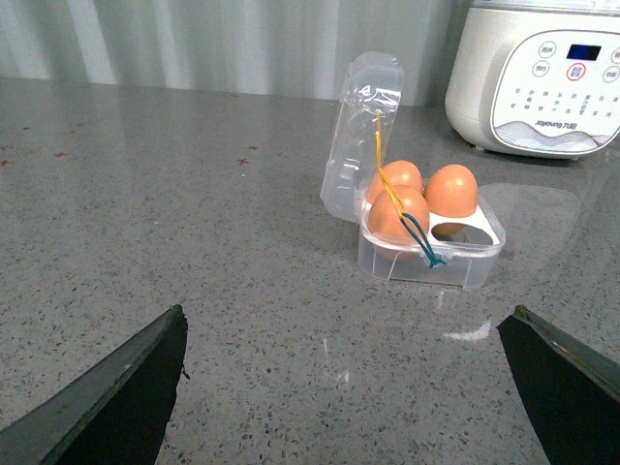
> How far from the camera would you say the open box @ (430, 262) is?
24.1 cm
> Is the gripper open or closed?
It is open.
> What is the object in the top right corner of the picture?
It is a white kitchen appliance with buttons and a small dark display.
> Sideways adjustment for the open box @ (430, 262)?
6.7 cm to the right
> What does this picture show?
A gripper's two dark fingers reach over a speckled grey surface with an open clear plastic carton of brown eggs and a white kitchen appliance behind it.
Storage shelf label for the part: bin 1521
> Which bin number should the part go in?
Bin 1521
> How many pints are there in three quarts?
Six pints
